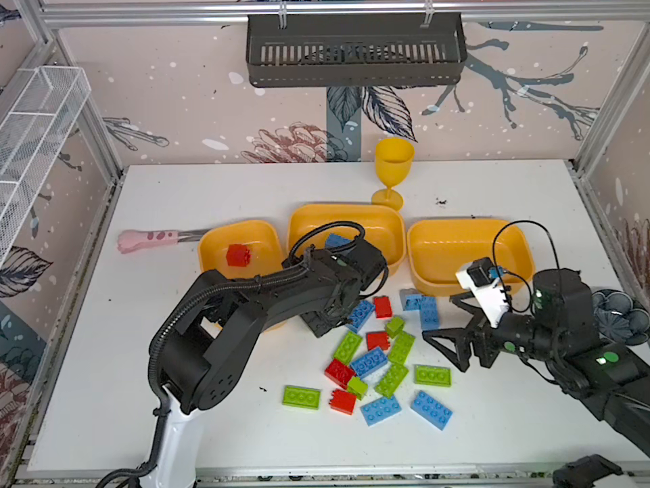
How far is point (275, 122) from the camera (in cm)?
120.3
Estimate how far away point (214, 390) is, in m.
0.527
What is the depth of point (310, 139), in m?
1.244
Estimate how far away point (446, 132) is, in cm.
123.6
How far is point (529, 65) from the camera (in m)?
1.094
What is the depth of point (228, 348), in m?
0.518
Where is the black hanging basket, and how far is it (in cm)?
(339, 49), 110.0 cm
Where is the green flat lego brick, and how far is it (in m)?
(310, 398), 0.863 m
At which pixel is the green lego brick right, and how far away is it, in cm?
(433, 375), 89.0 cm
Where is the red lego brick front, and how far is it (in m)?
(344, 401), 0.865 m
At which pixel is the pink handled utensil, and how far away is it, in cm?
(128, 239), 106.9 cm
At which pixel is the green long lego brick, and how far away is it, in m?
(387, 384), 0.872 m
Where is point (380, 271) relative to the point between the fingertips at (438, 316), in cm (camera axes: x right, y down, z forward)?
-8.8, -6.7, 4.1
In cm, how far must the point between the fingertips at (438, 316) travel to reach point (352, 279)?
16.6
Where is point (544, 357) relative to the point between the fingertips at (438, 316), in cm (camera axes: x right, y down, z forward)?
11.1, 2.7, -12.9
